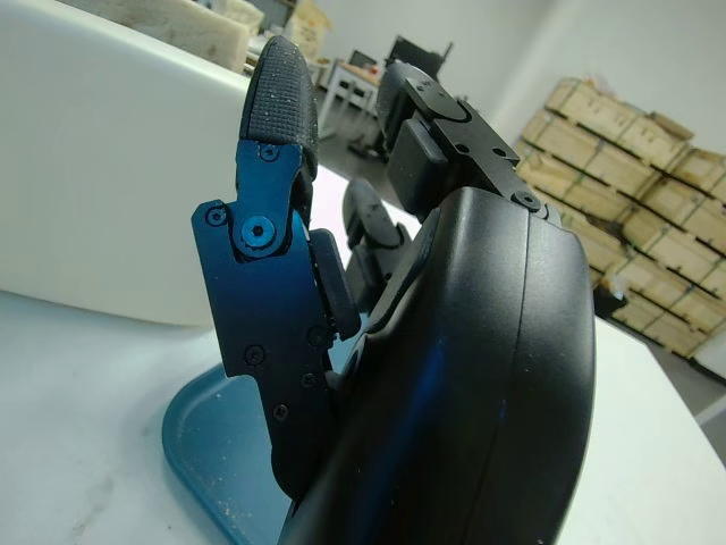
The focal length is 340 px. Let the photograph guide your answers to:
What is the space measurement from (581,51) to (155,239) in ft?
12.531

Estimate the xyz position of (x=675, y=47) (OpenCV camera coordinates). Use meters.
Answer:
(2.510, -1.725, 2.554)

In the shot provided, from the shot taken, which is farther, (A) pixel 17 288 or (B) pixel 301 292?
(A) pixel 17 288

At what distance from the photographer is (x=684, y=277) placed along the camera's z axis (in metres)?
2.671

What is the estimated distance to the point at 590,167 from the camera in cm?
285.2

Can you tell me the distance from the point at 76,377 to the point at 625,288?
12.293 ft

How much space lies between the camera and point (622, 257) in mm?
2909

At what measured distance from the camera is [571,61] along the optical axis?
2901mm

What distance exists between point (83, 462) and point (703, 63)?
4010 millimetres

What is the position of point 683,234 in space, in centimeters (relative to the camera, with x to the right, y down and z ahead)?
(251.4, -25.9, 255.6)

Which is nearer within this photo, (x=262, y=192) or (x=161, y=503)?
(x=262, y=192)

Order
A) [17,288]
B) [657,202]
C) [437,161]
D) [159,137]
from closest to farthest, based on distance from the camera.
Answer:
1. [437,161]
2. [159,137]
3. [17,288]
4. [657,202]

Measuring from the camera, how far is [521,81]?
10.119 feet

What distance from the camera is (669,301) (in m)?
2.784

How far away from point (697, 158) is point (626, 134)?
50.1 cm

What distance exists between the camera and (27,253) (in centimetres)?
18.0

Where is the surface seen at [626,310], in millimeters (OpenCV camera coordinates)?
(2423, 372, 3010)

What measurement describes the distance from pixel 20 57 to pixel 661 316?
3.912 meters

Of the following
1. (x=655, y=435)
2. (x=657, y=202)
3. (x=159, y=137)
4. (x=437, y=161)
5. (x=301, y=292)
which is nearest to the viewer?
(x=301, y=292)

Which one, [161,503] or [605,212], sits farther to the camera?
[605,212]

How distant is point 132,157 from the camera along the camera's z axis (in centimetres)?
15.8

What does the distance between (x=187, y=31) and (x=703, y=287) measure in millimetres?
3704

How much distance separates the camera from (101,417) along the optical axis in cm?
17.4
